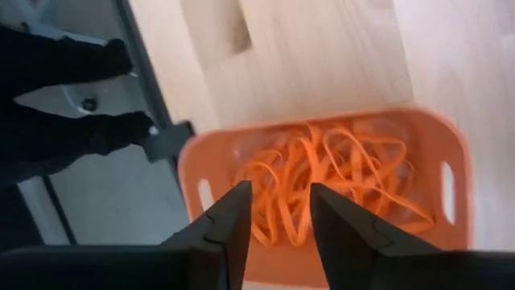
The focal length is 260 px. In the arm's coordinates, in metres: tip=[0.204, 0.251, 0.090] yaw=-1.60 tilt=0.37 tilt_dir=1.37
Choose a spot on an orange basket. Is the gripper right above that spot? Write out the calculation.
Orange basket: at (285, 265)
Spot straight below the gripper: (313, 146)
Error right in the picture ~ -0.011 m
Error up in the picture ~ -0.080 m
Picture right, in the arm's axes = (cos(yaw), sin(yaw)) = (cos(-1.60), sin(-1.60)) = (-0.029, -1.000)
Picture up, in the arm's axes = (-sin(yaw), cos(yaw)) = (1.000, -0.029)
Move = error right * picture right + error up * picture up = -0.011 * (-0.029, -1.000) + (-0.080) * (1.000, -0.029) = (-0.080, 0.013) m
Target = tip + move = (0.204, 0.251) + (-0.080, 0.013) = (0.124, 0.264) m
Distance to move = sqrt((-0.080)**2 + 0.013**2) = 0.081 m
Lined up (within 0.02 m)? 0.081 >= 0.02, so no
